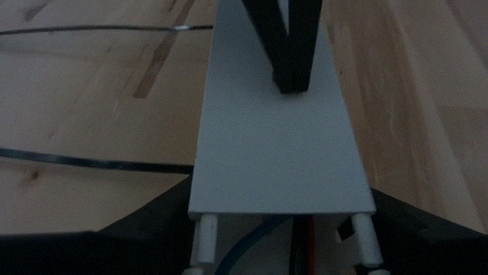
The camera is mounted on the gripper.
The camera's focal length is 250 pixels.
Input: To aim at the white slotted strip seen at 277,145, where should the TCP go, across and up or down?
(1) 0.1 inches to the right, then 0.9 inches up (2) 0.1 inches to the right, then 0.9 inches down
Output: (1)
